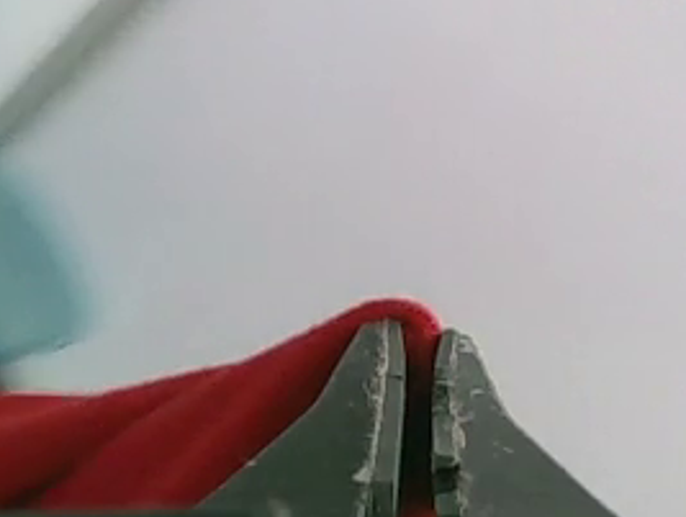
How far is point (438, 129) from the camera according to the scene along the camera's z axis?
0.898 meters

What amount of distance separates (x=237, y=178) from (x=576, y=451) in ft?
3.006

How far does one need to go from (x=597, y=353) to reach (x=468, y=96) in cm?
25.1

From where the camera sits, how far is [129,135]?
104.5 cm

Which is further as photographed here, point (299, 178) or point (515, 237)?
point (299, 178)

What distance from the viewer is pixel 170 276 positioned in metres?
1.034

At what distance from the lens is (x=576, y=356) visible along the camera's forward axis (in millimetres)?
854

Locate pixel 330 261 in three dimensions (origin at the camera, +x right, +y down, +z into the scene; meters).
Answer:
(-0.011, 0.001, 0.955)

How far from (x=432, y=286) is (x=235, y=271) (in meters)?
0.209

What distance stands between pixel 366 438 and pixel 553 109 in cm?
79.1

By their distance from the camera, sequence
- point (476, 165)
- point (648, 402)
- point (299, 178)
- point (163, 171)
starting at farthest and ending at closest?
point (163, 171) > point (299, 178) > point (476, 165) > point (648, 402)

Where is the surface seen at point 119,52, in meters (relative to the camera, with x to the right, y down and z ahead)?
(-0.228, -0.212, 1.042)

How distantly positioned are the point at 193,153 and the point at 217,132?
33mm

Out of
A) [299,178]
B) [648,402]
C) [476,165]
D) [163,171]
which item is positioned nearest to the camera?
[648,402]

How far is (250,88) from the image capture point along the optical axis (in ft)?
3.211

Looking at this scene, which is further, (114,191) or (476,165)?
(114,191)

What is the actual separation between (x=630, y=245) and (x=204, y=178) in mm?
426

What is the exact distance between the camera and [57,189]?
1.089 m

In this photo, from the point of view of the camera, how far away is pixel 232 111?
99.1 centimetres

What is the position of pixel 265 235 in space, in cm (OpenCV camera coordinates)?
(-7.3, -2.3, 98.4)

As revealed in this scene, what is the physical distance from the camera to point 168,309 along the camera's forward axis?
3.404 feet

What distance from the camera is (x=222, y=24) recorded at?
0.987 meters
